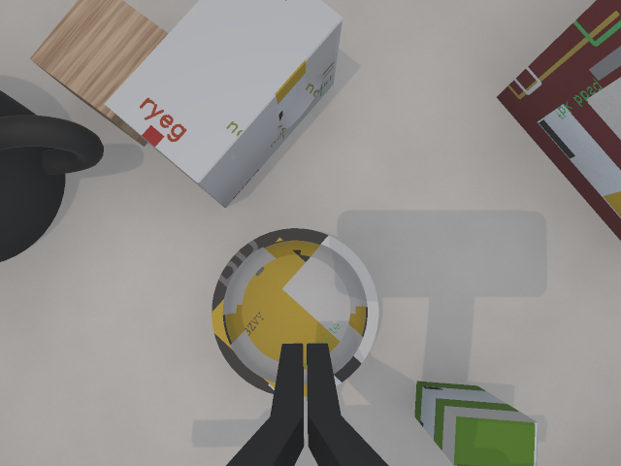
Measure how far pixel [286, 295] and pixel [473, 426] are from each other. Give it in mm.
87

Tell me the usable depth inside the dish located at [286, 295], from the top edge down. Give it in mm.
16

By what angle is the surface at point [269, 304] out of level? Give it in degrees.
0

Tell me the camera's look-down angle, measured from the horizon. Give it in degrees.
84

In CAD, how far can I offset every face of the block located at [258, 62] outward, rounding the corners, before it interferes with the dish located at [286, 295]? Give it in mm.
21

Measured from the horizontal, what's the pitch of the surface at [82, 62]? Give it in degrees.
0

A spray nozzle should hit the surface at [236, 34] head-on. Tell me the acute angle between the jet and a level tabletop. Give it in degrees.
90

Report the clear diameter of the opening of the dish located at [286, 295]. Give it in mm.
55

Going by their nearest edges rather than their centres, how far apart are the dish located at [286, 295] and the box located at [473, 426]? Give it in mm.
26

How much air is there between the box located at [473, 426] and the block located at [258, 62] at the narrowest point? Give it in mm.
108

